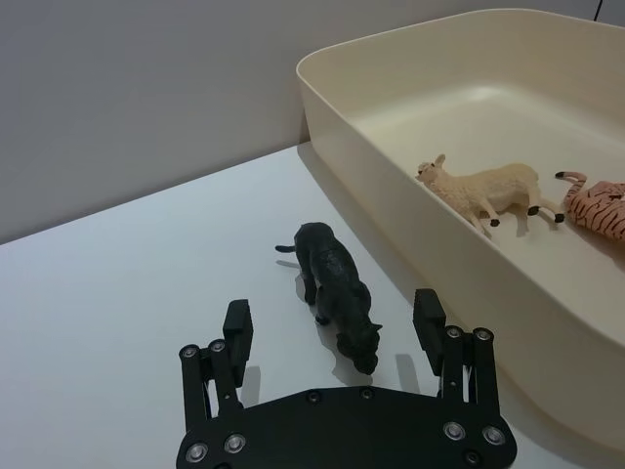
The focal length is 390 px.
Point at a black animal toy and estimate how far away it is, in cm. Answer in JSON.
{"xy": [335, 281], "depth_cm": 18.7}
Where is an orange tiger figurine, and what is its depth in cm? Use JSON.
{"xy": [598, 201], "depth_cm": 23.7}
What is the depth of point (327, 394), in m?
0.120
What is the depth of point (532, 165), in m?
0.311
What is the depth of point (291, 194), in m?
0.321
